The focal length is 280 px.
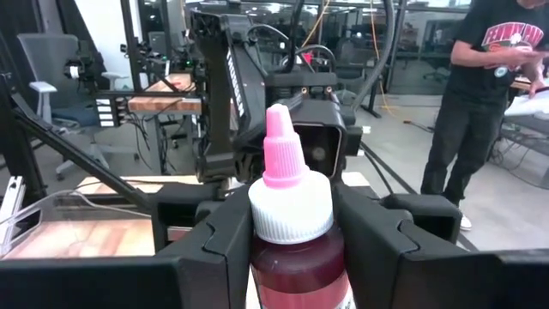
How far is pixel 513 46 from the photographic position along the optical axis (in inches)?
56.19

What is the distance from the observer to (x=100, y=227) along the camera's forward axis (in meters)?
0.566

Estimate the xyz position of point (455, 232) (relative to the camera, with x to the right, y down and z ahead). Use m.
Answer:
(0.107, 0.047, 0.162)

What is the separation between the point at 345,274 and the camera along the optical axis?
0.296ft

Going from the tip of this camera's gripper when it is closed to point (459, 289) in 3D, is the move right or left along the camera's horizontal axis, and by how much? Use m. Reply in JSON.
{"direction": "right", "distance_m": 0.020}

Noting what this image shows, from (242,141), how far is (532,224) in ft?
8.733

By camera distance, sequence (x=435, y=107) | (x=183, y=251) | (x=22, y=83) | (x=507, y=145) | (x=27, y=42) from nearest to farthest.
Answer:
(x=183, y=251) → (x=27, y=42) → (x=22, y=83) → (x=507, y=145) → (x=435, y=107)

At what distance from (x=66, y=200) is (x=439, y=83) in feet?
18.815

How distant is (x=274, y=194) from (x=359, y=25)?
16.575ft

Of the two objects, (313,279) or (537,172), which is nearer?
(313,279)

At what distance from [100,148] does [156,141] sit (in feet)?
4.376

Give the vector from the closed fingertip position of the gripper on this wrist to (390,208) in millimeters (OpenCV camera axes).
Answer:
(59, 15, 56)

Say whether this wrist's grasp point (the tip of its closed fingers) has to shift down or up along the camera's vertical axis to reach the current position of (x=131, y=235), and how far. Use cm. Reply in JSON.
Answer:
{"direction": "down", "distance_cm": 14.7}

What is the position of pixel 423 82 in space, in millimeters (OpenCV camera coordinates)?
(2697, -1246, 4987)

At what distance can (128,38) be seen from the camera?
1519 millimetres

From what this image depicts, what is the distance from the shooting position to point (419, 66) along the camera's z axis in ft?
16.008

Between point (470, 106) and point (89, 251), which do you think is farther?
point (470, 106)

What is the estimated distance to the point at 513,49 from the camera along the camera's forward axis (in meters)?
1.389

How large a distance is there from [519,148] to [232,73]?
3822mm

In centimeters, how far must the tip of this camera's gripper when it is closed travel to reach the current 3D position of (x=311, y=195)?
2.6

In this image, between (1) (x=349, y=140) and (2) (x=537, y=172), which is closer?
(1) (x=349, y=140)

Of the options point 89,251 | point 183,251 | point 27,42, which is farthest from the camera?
point 27,42

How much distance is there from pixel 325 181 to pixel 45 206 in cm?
55.6

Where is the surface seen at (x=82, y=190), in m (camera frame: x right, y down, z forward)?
(-0.454, 0.093, 0.658)

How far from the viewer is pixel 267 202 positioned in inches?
3.29

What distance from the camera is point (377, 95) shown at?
5.042 m

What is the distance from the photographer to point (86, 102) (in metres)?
2.434
